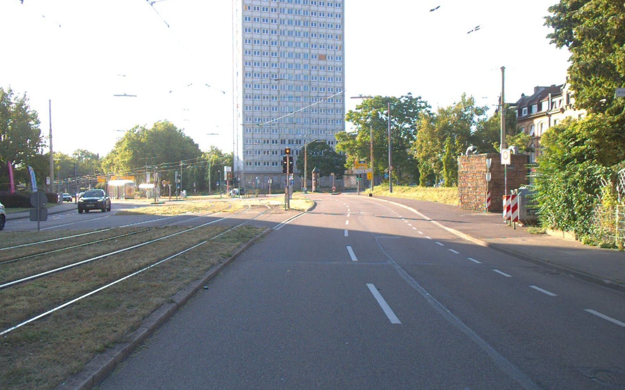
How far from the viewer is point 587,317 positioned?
723 cm

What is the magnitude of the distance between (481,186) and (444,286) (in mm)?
27510

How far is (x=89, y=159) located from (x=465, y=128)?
46765 mm

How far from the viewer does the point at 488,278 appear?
1057cm

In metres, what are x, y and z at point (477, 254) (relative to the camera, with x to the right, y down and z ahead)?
(4.41, 1.51, 14.83)

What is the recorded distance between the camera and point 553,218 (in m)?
18.4

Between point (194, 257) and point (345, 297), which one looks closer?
point (345, 297)

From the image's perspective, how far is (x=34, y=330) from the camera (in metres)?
5.46

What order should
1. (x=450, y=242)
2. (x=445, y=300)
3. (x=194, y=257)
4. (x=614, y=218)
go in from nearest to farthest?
(x=445, y=300)
(x=194, y=257)
(x=614, y=218)
(x=450, y=242)

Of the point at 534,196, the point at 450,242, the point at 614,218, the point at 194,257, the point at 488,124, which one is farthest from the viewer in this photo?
the point at 488,124

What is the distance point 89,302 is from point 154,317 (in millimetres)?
1109

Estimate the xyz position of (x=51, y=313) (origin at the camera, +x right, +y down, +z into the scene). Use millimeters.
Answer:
(-3064, 1336, 6520)

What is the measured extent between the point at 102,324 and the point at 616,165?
16.8m

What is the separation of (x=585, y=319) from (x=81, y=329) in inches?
238

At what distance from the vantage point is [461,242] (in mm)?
17875

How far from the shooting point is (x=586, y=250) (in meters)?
14.2

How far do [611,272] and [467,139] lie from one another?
59.0 metres

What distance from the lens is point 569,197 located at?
55.8 ft

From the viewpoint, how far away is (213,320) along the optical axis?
22.4 feet

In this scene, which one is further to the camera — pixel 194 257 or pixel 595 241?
pixel 595 241

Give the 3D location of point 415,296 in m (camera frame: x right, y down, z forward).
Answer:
(1.59, 1.50, 8.52)

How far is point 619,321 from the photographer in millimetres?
7003

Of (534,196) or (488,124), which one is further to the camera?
(488,124)
